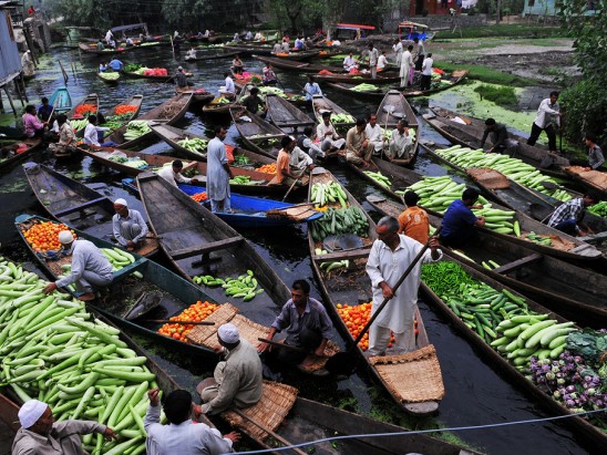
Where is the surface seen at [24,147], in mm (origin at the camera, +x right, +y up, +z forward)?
(-10363, 2968, 16496)

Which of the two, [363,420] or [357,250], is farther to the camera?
[357,250]

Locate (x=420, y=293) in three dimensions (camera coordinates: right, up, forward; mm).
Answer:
(2380, -1355, 9286)

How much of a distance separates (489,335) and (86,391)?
6.09 m

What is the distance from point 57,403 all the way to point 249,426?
8.66 feet

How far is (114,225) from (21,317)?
2820mm

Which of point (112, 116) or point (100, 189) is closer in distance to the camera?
point (100, 189)

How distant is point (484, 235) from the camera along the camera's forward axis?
10029 mm

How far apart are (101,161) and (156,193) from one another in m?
4.76

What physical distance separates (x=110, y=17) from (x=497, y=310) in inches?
2325

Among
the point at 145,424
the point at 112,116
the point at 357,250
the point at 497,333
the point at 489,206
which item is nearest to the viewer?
the point at 145,424

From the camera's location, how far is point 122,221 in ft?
30.7

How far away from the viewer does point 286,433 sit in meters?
5.81

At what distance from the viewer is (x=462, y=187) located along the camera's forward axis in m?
11.9

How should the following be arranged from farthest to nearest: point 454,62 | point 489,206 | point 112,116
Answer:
point 454,62
point 112,116
point 489,206

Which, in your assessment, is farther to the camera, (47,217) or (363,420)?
(47,217)

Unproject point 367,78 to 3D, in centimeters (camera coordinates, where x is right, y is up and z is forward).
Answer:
(369, 869, 2636)

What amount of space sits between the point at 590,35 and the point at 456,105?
7.99 meters

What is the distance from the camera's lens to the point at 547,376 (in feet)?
21.0

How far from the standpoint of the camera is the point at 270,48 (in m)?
39.6

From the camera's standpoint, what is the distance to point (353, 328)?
740cm

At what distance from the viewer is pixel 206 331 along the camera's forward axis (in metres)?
7.04

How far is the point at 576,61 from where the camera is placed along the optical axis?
15331 mm
